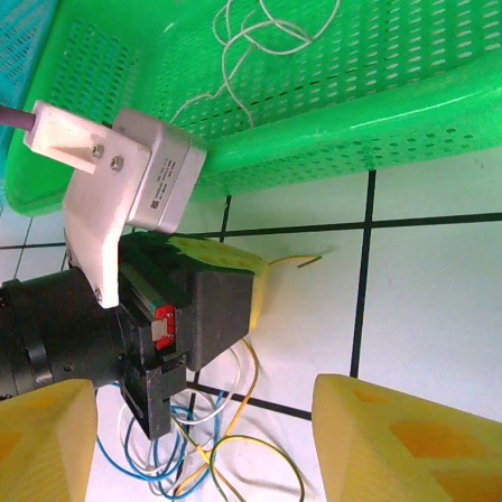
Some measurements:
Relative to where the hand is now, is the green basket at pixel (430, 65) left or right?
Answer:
right
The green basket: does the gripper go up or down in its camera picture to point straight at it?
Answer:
up
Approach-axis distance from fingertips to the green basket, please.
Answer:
approx. 179 mm
